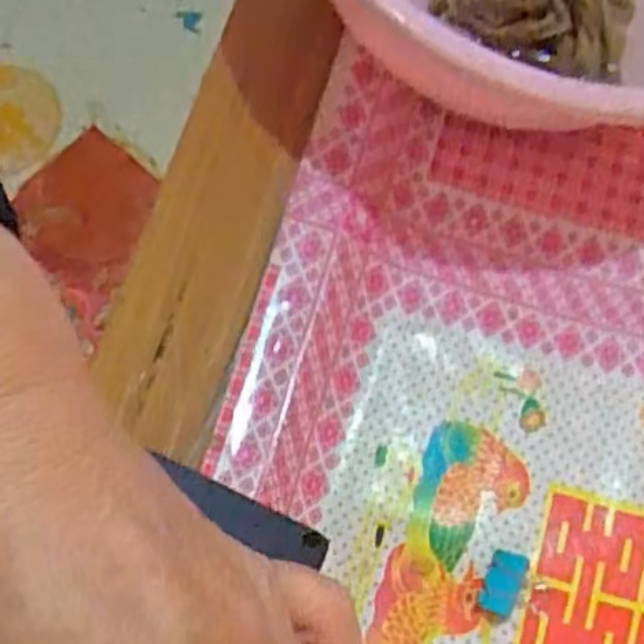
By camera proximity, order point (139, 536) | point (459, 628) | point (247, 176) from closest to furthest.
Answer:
point (139, 536)
point (459, 628)
point (247, 176)

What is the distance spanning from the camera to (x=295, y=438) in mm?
468

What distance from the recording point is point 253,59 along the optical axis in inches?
21.46

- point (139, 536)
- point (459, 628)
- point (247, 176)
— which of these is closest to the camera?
point (139, 536)

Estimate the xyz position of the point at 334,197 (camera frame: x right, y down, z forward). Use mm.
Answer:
(7, -68, 520)

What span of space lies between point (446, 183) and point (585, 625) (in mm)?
268

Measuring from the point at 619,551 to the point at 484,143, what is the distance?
0.255m

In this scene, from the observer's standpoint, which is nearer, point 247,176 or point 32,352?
point 32,352

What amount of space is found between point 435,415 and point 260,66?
22.5 cm

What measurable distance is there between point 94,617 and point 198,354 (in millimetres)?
327

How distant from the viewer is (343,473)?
472 millimetres

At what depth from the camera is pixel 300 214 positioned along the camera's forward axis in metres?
0.512

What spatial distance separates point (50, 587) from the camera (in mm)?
157

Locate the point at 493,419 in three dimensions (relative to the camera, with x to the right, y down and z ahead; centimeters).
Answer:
(9.5, 5.5, 48.9)

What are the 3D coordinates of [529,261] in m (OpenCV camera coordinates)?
(0.121, -0.033, 0.535)

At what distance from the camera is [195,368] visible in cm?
47.7

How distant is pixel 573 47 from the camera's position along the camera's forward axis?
0.520 m

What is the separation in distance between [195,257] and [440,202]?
15.1cm

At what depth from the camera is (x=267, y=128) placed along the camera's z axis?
535 millimetres

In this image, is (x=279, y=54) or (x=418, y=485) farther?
(x=279, y=54)

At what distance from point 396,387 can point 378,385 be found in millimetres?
10

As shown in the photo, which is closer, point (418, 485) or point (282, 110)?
point (418, 485)

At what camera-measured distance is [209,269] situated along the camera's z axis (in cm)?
49.8
